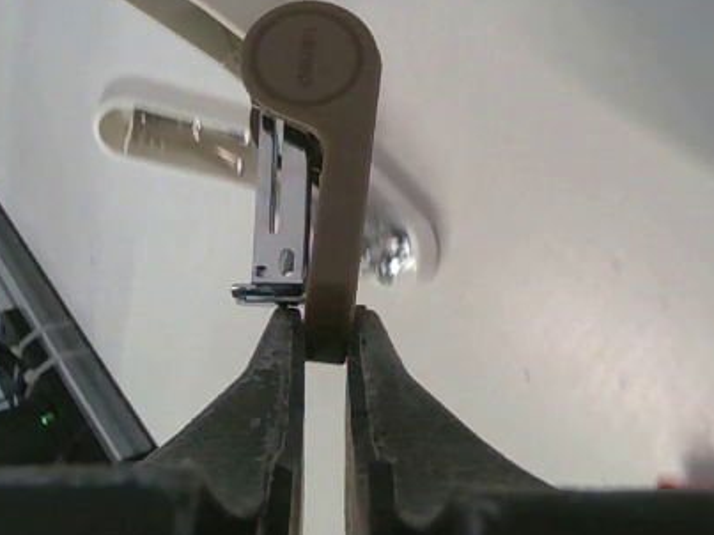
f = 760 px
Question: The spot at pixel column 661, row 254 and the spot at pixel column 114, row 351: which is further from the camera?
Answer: spot at pixel column 114, row 351

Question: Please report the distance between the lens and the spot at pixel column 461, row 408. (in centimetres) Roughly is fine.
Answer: 23

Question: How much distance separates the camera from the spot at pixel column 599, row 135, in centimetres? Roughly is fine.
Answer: 18

